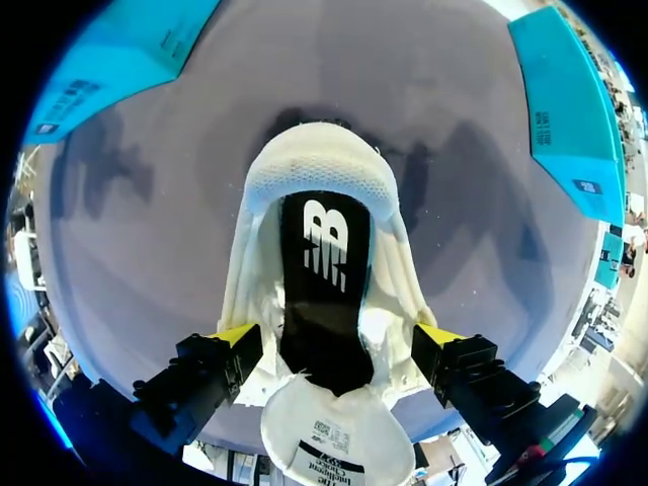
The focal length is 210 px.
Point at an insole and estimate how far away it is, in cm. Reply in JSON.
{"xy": [325, 225], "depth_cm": 12.9}
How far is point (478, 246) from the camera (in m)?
0.20
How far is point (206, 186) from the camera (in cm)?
14.4
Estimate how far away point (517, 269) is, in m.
0.22
